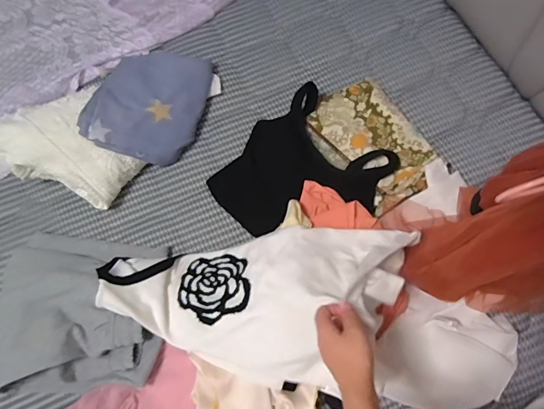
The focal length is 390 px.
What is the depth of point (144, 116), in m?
0.734
